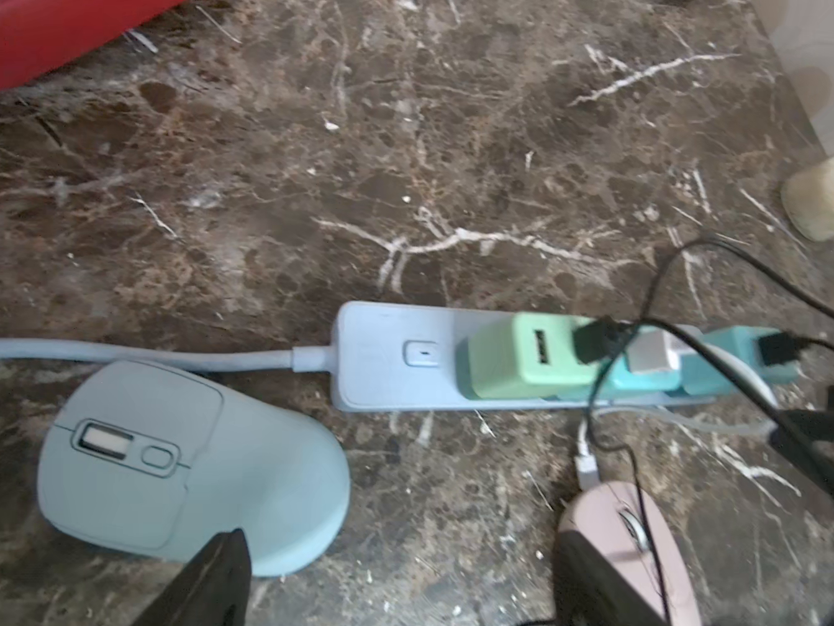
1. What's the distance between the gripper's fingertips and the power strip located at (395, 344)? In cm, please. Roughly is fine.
10
